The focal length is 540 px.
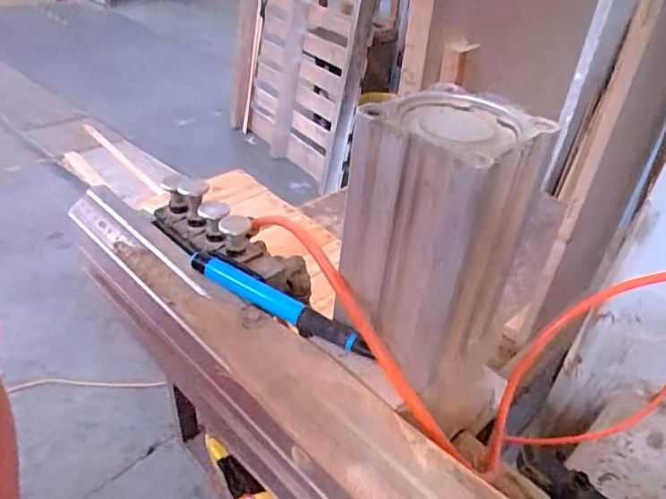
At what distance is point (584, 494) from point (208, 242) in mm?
357

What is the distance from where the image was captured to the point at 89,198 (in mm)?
358

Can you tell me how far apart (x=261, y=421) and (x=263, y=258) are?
99mm

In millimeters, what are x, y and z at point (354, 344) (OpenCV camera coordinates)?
(11, 48, 273)

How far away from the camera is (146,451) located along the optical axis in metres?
1.476

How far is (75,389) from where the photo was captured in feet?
5.086

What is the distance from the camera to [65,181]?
2.109m

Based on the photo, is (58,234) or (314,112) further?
(314,112)

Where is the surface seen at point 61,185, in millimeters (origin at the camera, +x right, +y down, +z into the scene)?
(-1067, -253, 2103)

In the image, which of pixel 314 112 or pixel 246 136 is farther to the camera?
pixel 246 136

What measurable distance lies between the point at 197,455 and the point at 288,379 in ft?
4.327

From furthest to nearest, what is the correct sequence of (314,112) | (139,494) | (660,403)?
1. (314,112)
2. (139,494)
3. (660,403)

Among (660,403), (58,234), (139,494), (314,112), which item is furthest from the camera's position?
(314,112)

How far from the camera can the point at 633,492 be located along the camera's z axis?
61.7 cm

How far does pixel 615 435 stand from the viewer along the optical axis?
66.3cm

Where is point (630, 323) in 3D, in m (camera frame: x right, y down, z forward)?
(0.398, 0.099, 0.717)

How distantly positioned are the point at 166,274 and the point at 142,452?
1353 mm

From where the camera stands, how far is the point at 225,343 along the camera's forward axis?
0.273 meters

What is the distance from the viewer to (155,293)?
31.2 centimetres

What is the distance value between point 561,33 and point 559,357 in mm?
567

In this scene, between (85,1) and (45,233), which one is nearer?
(45,233)

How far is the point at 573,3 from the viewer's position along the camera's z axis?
1.595ft

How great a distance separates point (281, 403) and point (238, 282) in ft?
0.252
